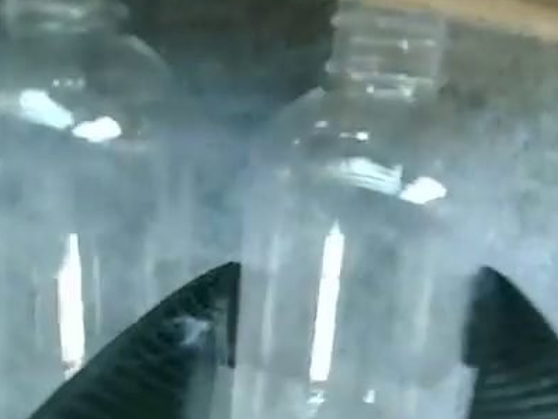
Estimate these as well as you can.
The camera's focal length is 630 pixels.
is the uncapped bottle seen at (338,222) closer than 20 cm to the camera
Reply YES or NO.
YES

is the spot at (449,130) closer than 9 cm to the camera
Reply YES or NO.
NO

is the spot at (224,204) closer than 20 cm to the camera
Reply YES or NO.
YES

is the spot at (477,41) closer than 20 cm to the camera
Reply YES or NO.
YES

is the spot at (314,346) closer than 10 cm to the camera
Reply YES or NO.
NO

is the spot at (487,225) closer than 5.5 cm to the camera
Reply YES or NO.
NO

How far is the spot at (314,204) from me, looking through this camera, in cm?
13.1

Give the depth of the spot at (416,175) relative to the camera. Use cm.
12.8

